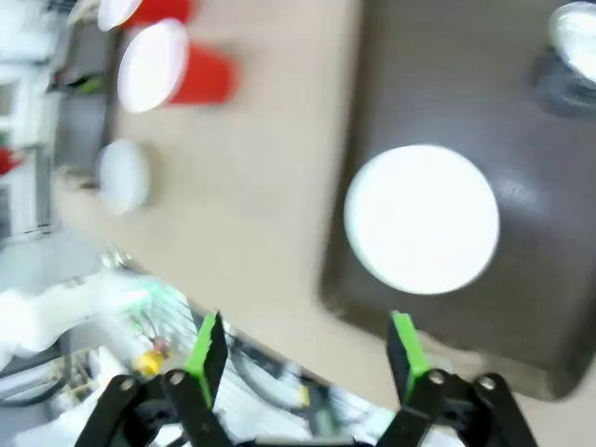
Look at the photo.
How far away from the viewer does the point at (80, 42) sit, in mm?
About 585 millimeters from the camera.
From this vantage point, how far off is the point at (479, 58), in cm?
Somewhere near 23.1 centimeters.
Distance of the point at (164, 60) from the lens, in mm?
Estimated at 297 millimeters.
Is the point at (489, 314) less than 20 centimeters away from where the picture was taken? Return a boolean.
false
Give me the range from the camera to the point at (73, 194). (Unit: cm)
The point at (73, 194) sits about 72.8 centimeters away.
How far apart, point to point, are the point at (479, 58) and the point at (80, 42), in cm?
Just about 79.4 centimeters.
